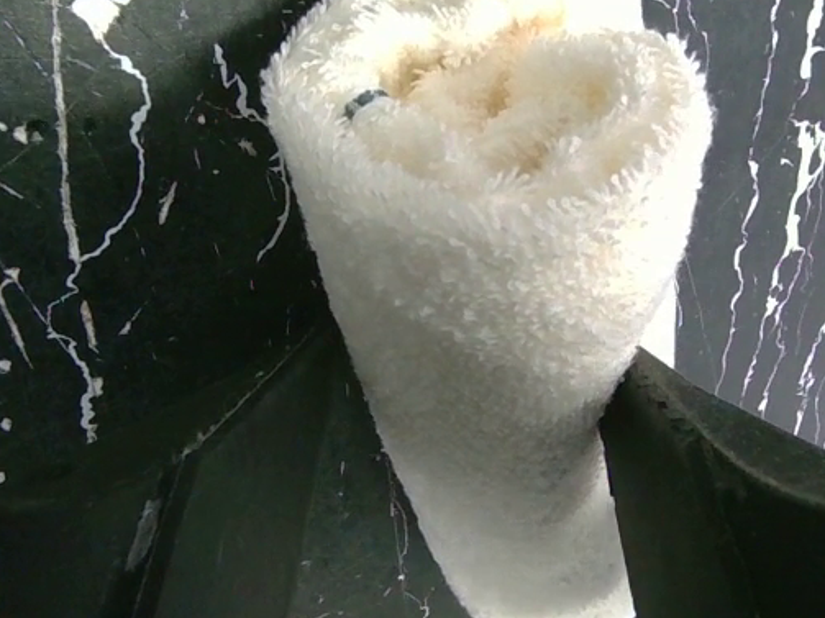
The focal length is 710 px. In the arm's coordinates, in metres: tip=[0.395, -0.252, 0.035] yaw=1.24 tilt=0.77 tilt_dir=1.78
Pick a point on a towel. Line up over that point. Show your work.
Towel: pixel (492, 118)
Going straight down, the gripper lands at: (458, 337)
Offset right in the image ≈ -0.007 m (measured in the arm's xy plane; from this camera angle, the point appears right of the landing spot)
Offset up in the image ≈ 0.054 m
Image right, in the arm's axes = (cos(yaw), sin(yaw)) = (cos(1.24), sin(1.24)) = (0.325, 0.946)
Image up, in the arm's axes = (-sin(yaw), cos(yaw)) = (-0.946, 0.325)
Move = offset right × image right + offset up × image up = -0.007 × (0.325, 0.946) + 0.054 × (-0.946, 0.325) = (-0.053, 0.011) m
Goal = tip + move = (0.395, -0.252) + (-0.053, 0.011) = (0.342, -0.241) m
Length of the move = √((-0.053)² + 0.011²) = 0.054 m
Lined up already (within 0.02 m)? 0.054 ≥ 0.02, so no
